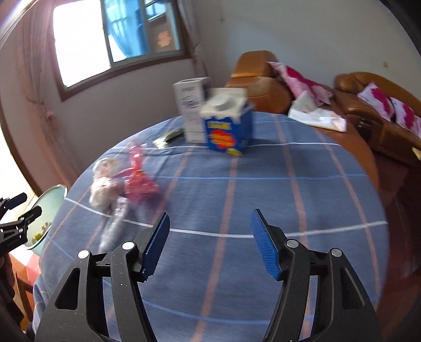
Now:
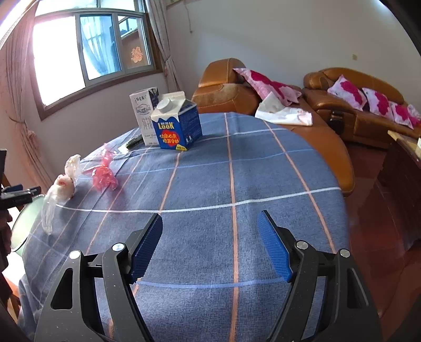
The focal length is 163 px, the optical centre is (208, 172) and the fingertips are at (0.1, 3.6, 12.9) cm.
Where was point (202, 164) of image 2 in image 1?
[262, 177]
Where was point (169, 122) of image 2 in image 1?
[224, 122]
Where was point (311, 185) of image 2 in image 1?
[367, 216]
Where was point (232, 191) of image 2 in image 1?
[301, 218]
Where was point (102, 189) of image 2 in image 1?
[140, 197]
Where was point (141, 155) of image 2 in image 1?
[185, 155]
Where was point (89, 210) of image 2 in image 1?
[125, 221]
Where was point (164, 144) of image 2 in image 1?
[213, 145]
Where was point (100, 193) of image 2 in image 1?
[137, 201]
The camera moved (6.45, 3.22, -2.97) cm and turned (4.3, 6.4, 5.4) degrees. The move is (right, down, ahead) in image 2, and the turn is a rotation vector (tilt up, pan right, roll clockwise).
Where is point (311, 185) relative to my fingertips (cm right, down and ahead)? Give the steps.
In image 1: (367, 216)
Lens distortion: too large to triangulate
Estimated depth ≈ 17.0 cm
Right of the camera ≈ 12.6 cm
Down from the camera ≈ 1.5 cm
From the fingertips = (right, down, depth) − fingertips = (12.6, 1.5, 17.0) − (0.1, 3.6, 12.9) = (12.5, -2.1, 4.1) cm
Between the fingers? no
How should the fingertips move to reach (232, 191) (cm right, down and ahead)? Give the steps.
In image 1: (301, 218)
Lens distortion: too large to triangulate
Estimated depth ≈ 19.6 cm
Right of the camera = (x − centre x) × depth / focal length = (232 − 208) × 19.6 / 163 = 2.9 cm
Down from the camera = (y − centre y) × depth / focal length = (191 − 172) × 19.6 / 163 = 2.3 cm
From the fingertips = (right, down, depth) − fingertips = (2.9, 2.3, 19.6) − (0.1, 3.6, 12.9) = (2.8, -1.3, 6.7) cm
Between the fingers? no
